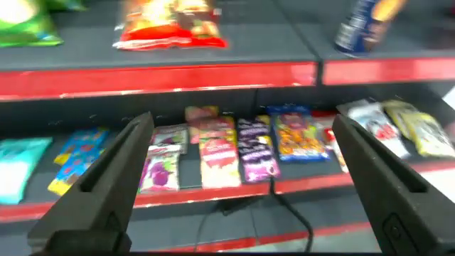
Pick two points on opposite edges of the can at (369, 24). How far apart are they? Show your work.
Actual size ≈ 6.3 cm
Opposite edges: (351, 12), (384, 33)
Size in the image = √((384 - 351)² + (33 - 12)²) = 39 px
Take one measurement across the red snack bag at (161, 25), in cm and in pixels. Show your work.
Actual size ≈ 15.6 cm
Opposite edges: (123, 25), (216, 25)
Size in the image = 216 - 123 = 93 px
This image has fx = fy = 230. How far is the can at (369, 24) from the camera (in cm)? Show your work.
Depth = focal length × actual size / size in the image = 230 × 6.3 / 39 = 37.2 cm
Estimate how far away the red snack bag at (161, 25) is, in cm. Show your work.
Depth = focal length × actual size / size in the image = 230 × 15.6 / 93 = 38.6 cm
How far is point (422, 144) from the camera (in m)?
0.80
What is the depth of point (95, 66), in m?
0.35
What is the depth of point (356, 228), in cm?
107.4
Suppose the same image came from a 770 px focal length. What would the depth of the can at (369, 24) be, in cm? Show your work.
Depth = focal length × actual size / size in the image = 770 × 6.3 / 39 = 124.4 cm
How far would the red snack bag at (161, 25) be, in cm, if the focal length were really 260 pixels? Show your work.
Depth = focal length × actual size / size in the image = 260 × 15.6 / 93 = 43.6 cm
